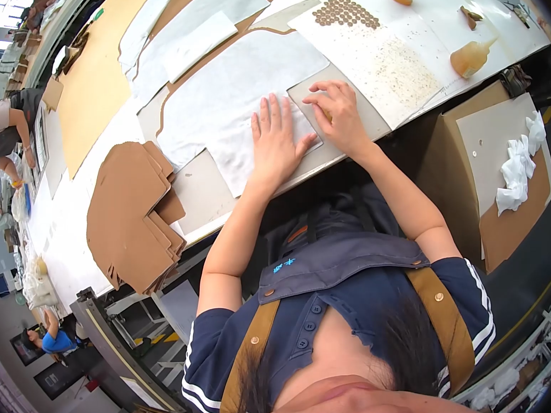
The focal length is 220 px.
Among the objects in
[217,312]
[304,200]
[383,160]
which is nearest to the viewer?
[217,312]

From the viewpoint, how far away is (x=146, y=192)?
44.6cm

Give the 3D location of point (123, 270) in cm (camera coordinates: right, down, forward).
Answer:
(-41.9, 18.0, 48.0)

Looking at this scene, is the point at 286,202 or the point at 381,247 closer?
the point at 381,247

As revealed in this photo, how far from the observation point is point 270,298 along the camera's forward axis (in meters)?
0.268

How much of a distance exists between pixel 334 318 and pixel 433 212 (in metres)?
0.271

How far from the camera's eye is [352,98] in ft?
1.085

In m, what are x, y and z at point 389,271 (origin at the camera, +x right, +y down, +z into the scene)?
(0.142, 0.081, 0.239)

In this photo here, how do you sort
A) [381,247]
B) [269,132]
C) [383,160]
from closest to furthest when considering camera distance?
1. [381,247]
2. [383,160]
3. [269,132]

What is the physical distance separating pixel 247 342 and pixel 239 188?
286mm

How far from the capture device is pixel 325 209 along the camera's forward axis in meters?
0.523

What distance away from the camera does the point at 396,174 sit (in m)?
0.338

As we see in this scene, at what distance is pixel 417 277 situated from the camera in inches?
8.40

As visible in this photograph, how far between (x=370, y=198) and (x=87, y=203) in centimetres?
89.6

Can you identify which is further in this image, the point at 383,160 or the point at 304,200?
the point at 304,200

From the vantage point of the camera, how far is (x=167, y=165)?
0.445 meters

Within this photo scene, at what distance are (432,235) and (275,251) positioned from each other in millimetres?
403

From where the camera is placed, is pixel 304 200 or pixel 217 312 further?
pixel 304 200

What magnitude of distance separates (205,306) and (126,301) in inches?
26.12

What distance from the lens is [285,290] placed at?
0.266 meters

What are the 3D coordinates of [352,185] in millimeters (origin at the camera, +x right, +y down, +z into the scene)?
(195, -53, 528)

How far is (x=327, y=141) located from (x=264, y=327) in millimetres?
328

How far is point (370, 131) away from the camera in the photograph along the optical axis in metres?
0.372
